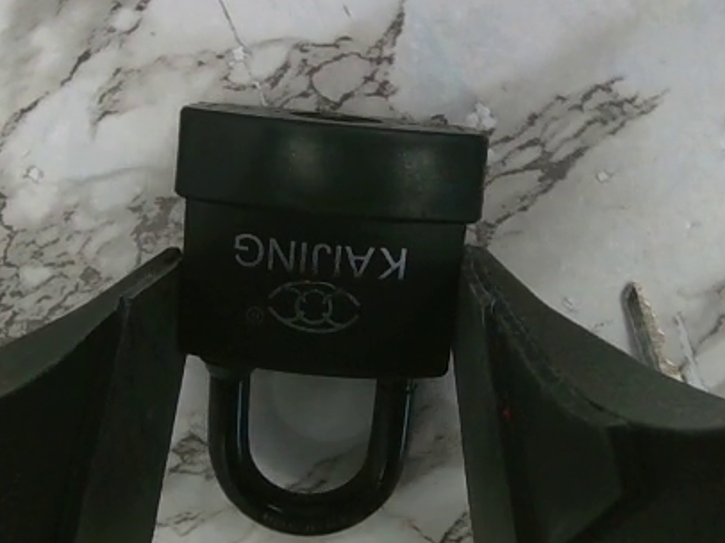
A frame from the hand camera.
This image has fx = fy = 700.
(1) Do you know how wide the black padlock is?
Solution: 5 cm.
